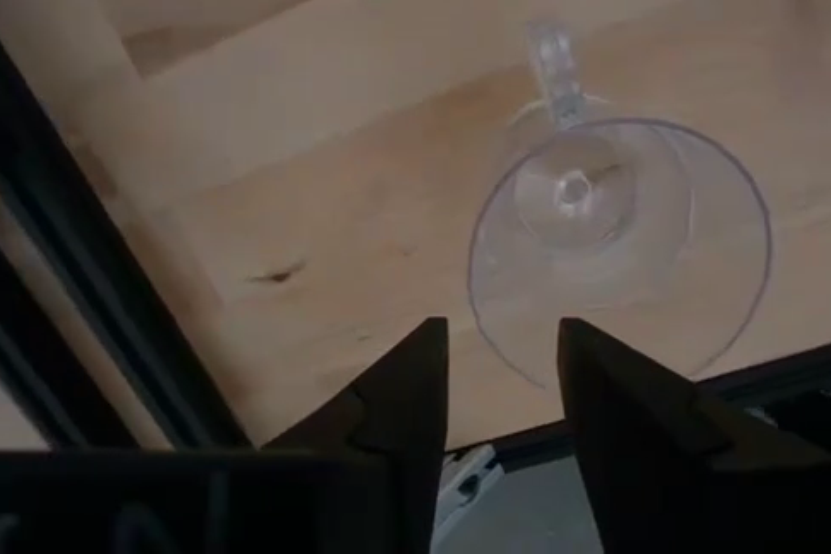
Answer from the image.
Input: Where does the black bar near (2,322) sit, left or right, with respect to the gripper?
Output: left
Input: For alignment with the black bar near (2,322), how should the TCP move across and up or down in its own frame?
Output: left: 0.211 m, down: 0.057 m
